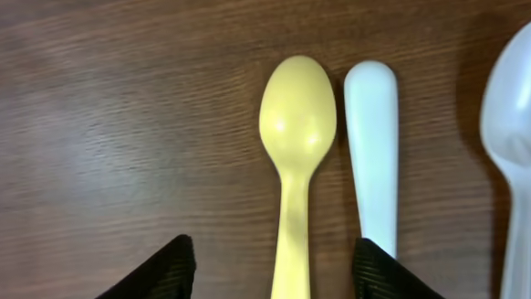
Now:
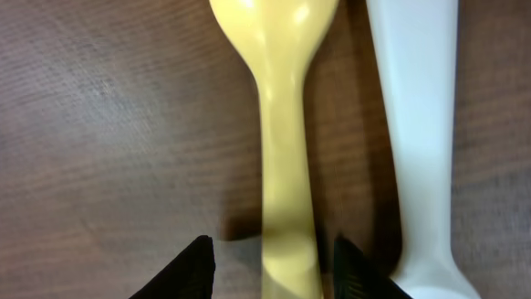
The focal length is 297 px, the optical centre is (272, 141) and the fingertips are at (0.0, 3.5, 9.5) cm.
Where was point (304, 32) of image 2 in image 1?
[313, 149]
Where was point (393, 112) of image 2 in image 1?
[361, 198]
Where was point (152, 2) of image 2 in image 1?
[219, 120]
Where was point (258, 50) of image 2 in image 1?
[282, 154]
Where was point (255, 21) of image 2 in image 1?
[283, 137]
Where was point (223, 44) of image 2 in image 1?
[260, 150]
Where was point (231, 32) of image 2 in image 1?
[266, 142]
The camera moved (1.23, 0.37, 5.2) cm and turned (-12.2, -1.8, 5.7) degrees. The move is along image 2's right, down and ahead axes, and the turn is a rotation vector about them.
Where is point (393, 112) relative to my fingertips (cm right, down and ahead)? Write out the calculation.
Same point in image 1: (361, 198)
Lens distortion: small
Corrected for the turn = (361, 198) rotated by (12.2, 1.8, -5.7) degrees = (372, 125)
Parallax in x = 372 − 393 = -21 px
Pixels from centre = 372 − 272 = 100 px
Depth = (focal length × move right − pixels from centre × move ahead) ÷ parallax = (297 × 1.23 − 100 × 5.2) ÷ (-21) = (365.31 − 520) ÷ (-21) = -154.69 ÷ (-21) = 7.4 cm
Right of the camera = (x − centre x) × depth ÷ focal length = (393 − 272) × 7.4 ÷ 297 = 3.0 cm
Down from the camera = (y − centre y) × depth ÷ focal length = (112 − 141) × 7.4 ÷ 297 = -0.7 cm
Offset = (right, down, depth) − fingertips = (3.0, -0.7, 7.4) − (0.0, 3.5, 9.5) = (3.0, -4.2, -2.1) cm
If I closed now, would that point be between the fingertips? no
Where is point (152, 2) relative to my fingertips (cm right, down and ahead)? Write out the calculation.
Same point in image 1: (219, 120)
Lens distortion: small
Corrected for the turn = (219, 120) rotated by (12.2, 1.8, -5.7) degrees = (222, 60)
Parallax in x = 222 − 152 = 70 px
Pixels from centre = 222 − 272 = -50 px
Depth = (focal length × move right − pixels from centre × move ahead) ÷ parallax = (297 × 1.23 − (-50) × 5.2) ÷ 70 = (365.31 − (-260)) ÷ 70 = 625.31 ÷ 70 = 8.9 cm
Right of the camera = (x − centre x) × depth ÷ focal length = (152 − 272) × 8.9 ÷ 297 = -3.6 cm
Down from the camera = (y − centre y) × depth ÷ focal length = (2 − 141) × 8.9 ÷ 297 = -4.2 cm
Offset = (right, down, depth) − fingertips = (-3.6, -4.2, 8.9) − (0.0, 3.5, 9.5) = (-3.6, -7.7, -0.6) cm
If I closed now, would that point be between the fingertips? no
